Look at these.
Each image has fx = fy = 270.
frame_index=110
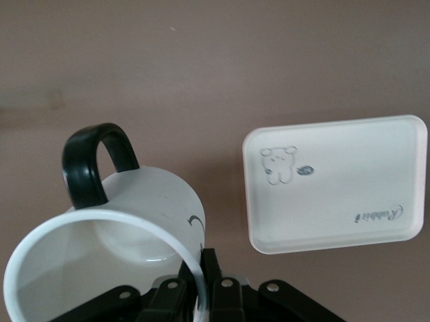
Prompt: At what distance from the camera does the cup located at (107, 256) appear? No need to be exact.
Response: 7 in

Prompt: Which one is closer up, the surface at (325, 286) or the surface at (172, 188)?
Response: the surface at (172, 188)

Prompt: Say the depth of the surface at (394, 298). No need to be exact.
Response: 19 in

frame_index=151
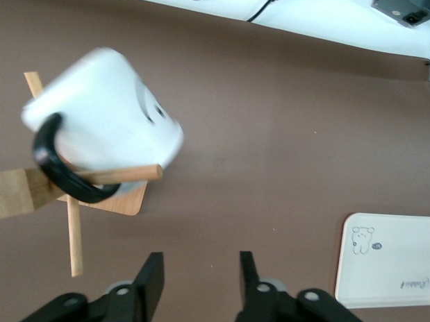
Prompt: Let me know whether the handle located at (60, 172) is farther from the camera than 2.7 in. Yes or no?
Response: yes

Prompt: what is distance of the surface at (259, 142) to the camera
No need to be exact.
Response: 21 in

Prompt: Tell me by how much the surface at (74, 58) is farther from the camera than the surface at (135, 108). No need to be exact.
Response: 11 in

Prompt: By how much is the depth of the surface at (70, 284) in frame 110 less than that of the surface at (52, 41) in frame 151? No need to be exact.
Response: 11 in

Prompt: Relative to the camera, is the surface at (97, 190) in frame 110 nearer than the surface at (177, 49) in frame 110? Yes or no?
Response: yes

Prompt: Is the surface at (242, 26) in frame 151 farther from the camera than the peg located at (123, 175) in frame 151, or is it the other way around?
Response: the surface at (242, 26) in frame 151

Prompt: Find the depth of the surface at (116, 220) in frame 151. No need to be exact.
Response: 19 in

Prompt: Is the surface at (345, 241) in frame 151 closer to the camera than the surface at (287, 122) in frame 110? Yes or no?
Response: no

